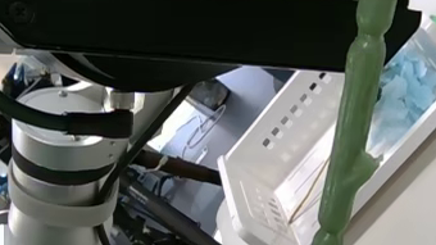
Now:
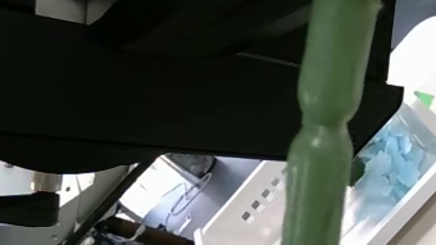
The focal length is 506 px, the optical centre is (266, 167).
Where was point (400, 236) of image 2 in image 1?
[415, 157]
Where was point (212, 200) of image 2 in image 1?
[227, 132]
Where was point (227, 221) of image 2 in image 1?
[249, 147]
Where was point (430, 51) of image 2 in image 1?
out of view
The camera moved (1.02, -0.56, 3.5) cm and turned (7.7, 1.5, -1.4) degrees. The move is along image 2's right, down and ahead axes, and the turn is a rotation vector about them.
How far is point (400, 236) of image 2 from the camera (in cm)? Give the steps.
Same point in image 1: (415, 157)
Lens distortion: small
With the camera's turn undone = (415, 157) rotated by (-7.7, -1.5, 1.4) degrees = (401, 229)
Disparity in y = 229 - 236 = -7 px, too small to triangulate
Depth by eye ≈ 63.4 cm
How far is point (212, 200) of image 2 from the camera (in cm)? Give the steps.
Same point in image 1: (227, 132)
Lens distortion: small
With the camera's turn undone = (227, 132) rotated by (-7.7, -1.5, 1.4) degrees = (214, 199)
Disparity in x = 214 - 212 = 2 px, too small to triangulate
Depth by eye ≈ 370.5 cm
